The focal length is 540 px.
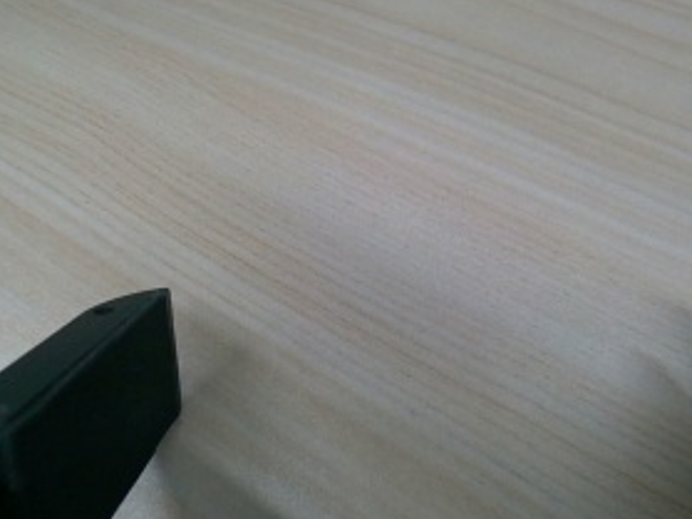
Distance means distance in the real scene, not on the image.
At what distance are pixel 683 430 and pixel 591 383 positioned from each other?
17 millimetres

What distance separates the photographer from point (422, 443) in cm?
9.3

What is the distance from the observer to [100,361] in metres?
0.064

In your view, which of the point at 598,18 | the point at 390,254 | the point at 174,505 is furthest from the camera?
the point at 598,18

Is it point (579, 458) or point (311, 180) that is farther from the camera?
point (311, 180)

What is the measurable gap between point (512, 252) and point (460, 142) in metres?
0.030

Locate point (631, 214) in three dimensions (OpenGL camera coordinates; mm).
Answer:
(61, 10, -111)

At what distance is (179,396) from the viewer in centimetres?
9.8

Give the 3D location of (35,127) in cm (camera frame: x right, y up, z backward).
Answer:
(-7.2, 3.1, -13.1)

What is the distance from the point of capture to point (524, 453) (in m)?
0.091

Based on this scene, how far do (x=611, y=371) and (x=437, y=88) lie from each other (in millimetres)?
76

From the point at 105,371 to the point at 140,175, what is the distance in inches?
2.70

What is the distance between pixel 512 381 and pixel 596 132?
2.52 inches

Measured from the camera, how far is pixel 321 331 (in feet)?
0.342

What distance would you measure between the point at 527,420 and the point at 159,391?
61 millimetres

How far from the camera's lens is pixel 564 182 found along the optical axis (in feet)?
0.381

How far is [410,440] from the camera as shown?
0.094m

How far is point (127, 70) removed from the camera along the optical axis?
0.138 m

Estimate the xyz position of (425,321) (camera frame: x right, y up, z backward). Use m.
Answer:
(0.016, -0.012, -0.104)

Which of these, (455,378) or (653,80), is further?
(653,80)

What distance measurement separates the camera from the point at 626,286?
0.341 feet

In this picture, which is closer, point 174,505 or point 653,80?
point 174,505

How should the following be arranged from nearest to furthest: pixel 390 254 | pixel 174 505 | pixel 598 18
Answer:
pixel 174 505 < pixel 390 254 < pixel 598 18
